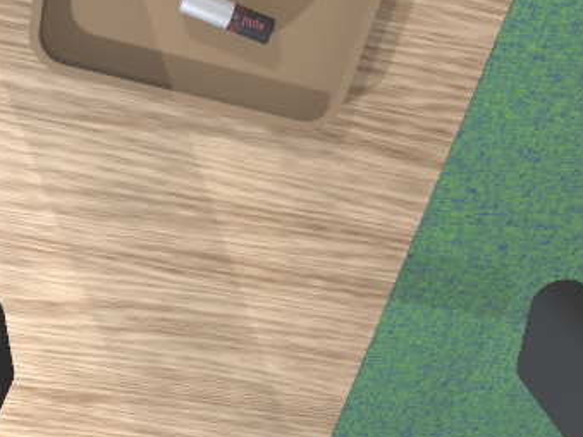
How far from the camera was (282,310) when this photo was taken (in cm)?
41.1

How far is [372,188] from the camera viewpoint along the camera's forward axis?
377 millimetres

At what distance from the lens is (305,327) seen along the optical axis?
422mm

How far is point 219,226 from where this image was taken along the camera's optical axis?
372 mm

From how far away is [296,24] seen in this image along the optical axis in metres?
0.317

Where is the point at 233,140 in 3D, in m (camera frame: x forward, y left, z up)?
(0.346, 0.036, 0.047)

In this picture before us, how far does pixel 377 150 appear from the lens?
36.5 centimetres

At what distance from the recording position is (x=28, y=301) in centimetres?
37.5

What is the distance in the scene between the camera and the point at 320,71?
332 millimetres

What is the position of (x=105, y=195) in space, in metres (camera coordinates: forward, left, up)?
(0.348, 0.115, 0.015)
